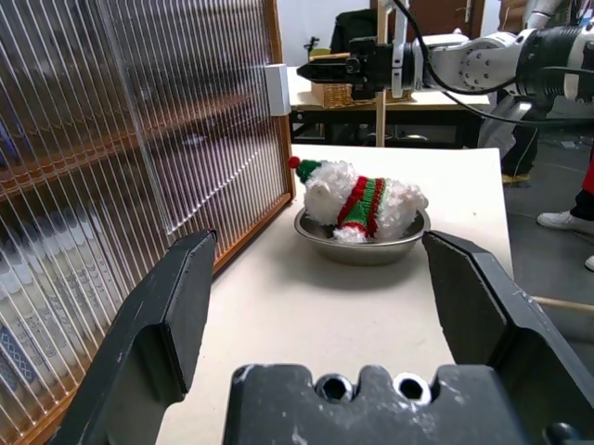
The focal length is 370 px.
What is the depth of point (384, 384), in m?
0.06
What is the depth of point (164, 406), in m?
0.07
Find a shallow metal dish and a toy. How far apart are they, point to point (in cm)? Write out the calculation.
Shallow metal dish: at (369, 254), depth ≈ 37.1 cm
Toy: at (376, 209), depth ≈ 38.0 cm
Difference in the image plane ≈ 4.7 cm
Depth difference = 38.0 - 37.1 = 0.9 cm
Straight-line distance = sqrt(difference in the image plane^2 + depth difference^2) = sqrt(4.7^2 + 0.9^2) = 4.8 cm
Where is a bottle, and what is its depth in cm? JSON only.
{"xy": [62, 269], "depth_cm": 24.2}
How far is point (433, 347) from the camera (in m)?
0.28
